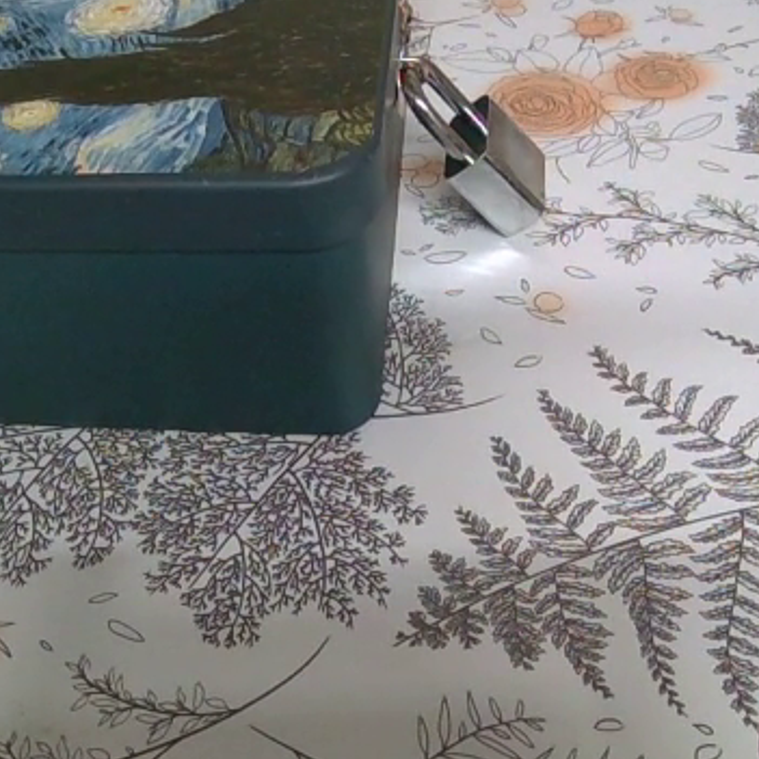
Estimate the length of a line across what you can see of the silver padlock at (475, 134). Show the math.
Real size ≈ 2.1 cm
Opposite edges: (446, 164), (501, 109)
Size in the image = √((501 - 446)² + (164 - 109)²) = 78 px
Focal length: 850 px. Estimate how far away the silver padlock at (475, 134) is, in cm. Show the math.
Distance = focal length · real size / size in the image = 850 · 2.1 / 78 = 22.9 cm
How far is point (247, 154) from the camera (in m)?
0.15
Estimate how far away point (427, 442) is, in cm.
19.6
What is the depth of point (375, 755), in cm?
15.3
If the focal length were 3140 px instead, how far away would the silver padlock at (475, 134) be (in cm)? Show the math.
Distance = focal length · real size / size in the image = 3140 · 2.1 / 78 = 84.5 cm
